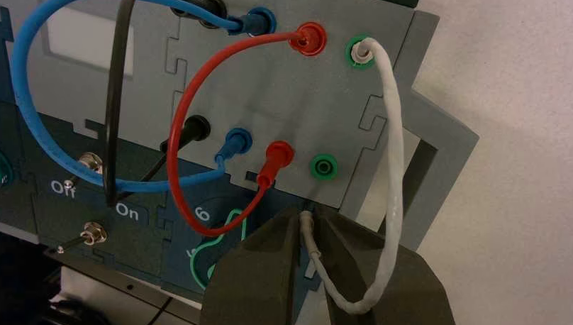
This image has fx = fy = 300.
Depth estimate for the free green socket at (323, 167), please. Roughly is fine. 15 centimeters
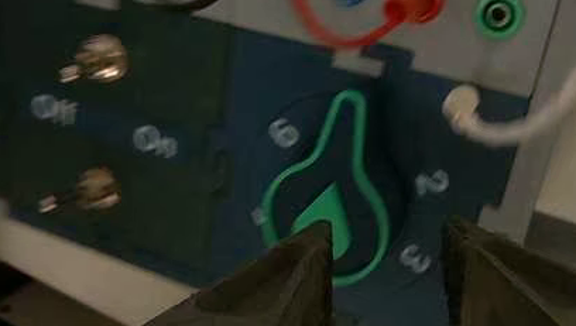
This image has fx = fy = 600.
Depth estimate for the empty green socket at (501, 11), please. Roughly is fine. 16 centimeters
